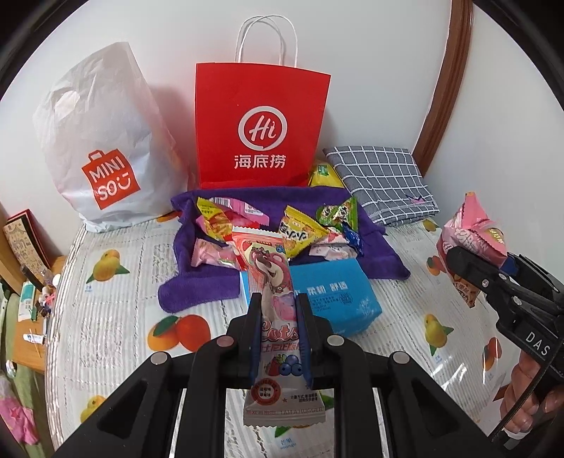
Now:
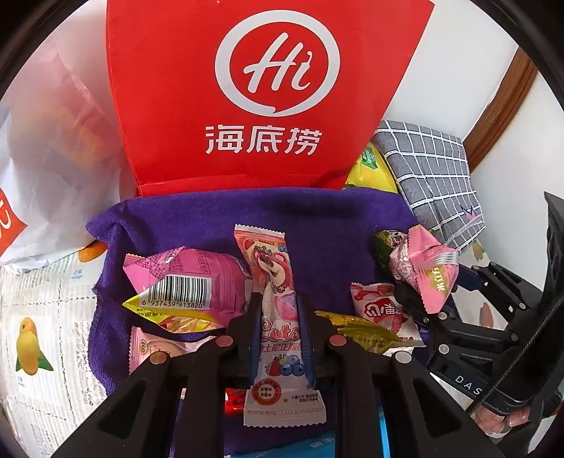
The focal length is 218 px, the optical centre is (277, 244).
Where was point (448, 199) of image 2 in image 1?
[391, 190]
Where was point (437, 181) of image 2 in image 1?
[380, 180]
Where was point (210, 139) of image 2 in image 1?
[236, 161]
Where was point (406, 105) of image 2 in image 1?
[351, 134]
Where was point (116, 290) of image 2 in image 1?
[191, 220]
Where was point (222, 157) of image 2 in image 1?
[242, 170]
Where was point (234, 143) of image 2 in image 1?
[247, 163]
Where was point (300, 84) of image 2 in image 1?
[272, 135]
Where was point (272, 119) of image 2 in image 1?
[262, 152]
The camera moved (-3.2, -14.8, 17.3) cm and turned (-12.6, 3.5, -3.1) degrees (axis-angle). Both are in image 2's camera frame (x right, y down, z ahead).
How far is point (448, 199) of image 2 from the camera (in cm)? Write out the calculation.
In image 1: (391, 190)
Lens distortion: too large to triangulate
Depth ≈ 29.1 cm
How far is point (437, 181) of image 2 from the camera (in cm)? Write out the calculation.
In image 1: (380, 180)
Lens distortion: too large to triangulate
Depth ≈ 28.8 cm
